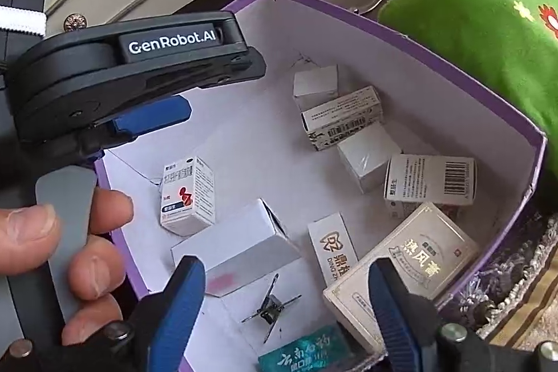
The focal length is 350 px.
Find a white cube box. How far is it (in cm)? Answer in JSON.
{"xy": [366, 152], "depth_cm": 28.3}
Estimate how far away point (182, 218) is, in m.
0.313
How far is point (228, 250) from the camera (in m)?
0.249
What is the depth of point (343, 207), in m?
0.298
